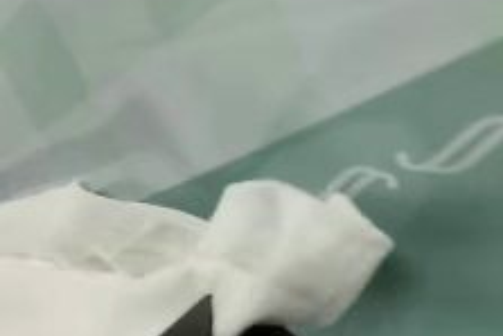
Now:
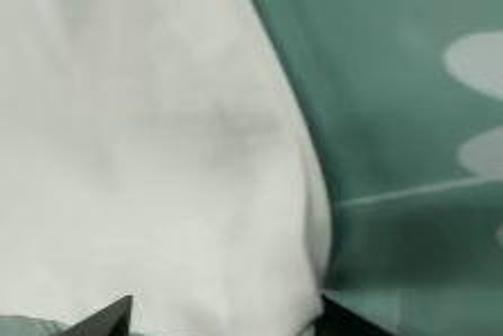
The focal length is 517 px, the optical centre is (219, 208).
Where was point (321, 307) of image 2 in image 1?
moved
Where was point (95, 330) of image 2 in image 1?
on the gripper
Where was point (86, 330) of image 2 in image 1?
on the gripper
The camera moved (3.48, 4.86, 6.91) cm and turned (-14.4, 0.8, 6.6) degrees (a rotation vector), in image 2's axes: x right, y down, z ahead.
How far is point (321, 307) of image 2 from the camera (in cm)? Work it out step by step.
In image 1: it moved, so can't triangulate
Depth by eye ≈ 18.4 cm
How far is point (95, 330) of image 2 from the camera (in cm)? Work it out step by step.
In image 1: it moves with the camera, so can't triangulate
Depth by eye ≈ 15.9 cm
